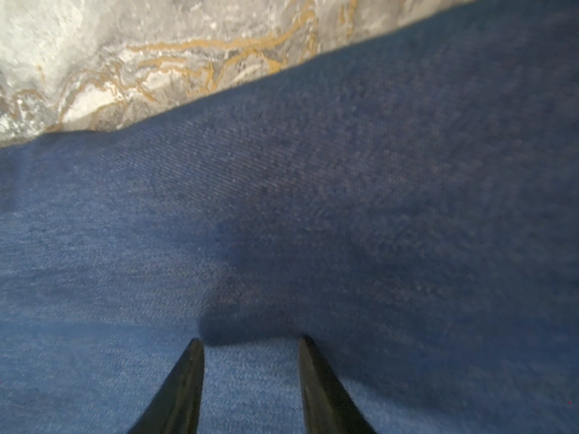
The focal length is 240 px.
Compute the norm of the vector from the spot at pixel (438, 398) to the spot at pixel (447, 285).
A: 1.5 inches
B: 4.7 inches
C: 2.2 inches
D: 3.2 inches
A
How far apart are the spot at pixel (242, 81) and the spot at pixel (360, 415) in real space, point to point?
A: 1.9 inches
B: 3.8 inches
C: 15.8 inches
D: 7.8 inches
B
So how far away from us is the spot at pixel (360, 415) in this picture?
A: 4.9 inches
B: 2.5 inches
B
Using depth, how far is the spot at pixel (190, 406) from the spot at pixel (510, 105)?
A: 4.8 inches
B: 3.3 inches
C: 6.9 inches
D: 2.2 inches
A
